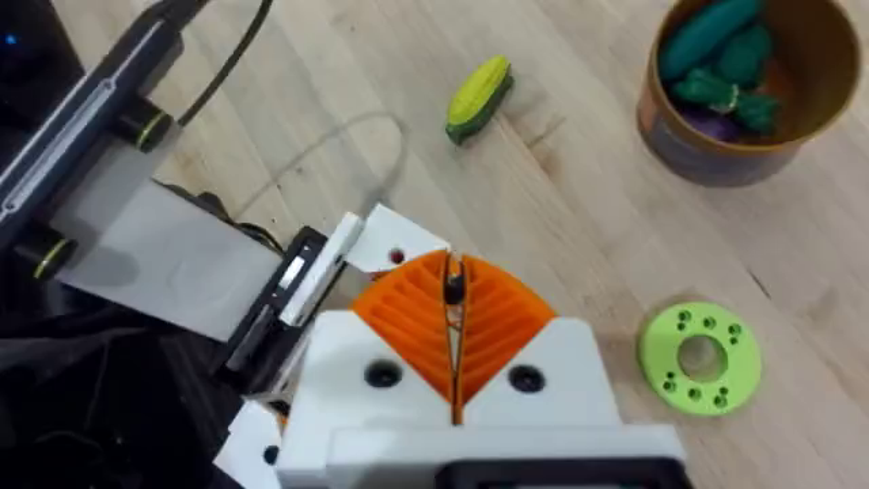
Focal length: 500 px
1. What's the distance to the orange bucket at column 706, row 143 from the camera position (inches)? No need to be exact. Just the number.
14
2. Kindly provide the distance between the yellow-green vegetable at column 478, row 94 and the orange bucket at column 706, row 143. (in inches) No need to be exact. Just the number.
8
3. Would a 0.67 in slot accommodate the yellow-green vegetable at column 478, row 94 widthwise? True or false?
False
